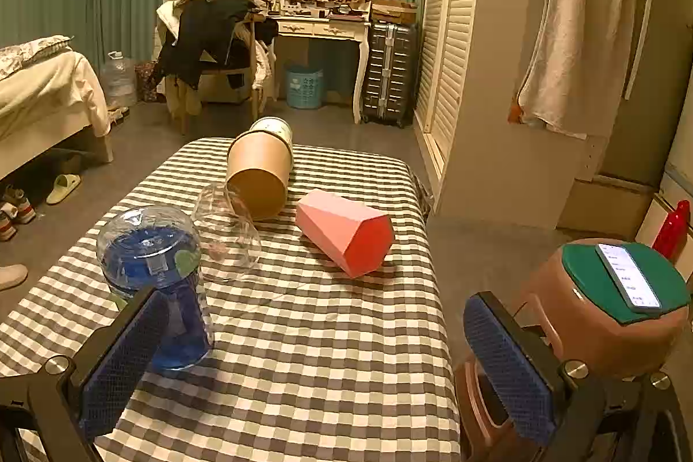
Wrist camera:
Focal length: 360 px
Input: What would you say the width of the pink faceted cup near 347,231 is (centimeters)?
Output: 6.3 cm
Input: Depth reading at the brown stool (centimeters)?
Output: 33.5 cm
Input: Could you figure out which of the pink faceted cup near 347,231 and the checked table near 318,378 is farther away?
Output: the pink faceted cup
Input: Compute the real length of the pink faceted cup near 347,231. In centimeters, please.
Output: 10.7 cm
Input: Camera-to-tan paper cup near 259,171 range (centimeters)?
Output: 39.3 cm
